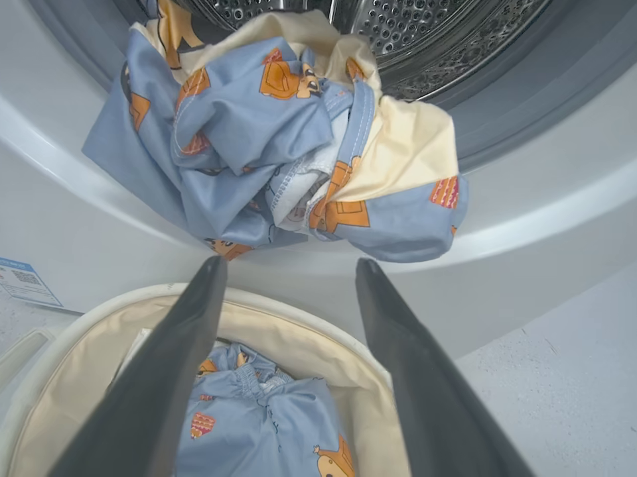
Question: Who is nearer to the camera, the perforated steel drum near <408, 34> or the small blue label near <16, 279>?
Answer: the small blue label

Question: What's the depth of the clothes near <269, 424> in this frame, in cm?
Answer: 28.2 centimeters

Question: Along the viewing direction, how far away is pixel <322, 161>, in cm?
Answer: 18.6 centimeters

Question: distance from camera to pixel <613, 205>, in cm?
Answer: 22.4 centimeters

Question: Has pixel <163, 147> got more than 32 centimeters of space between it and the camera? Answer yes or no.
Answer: no

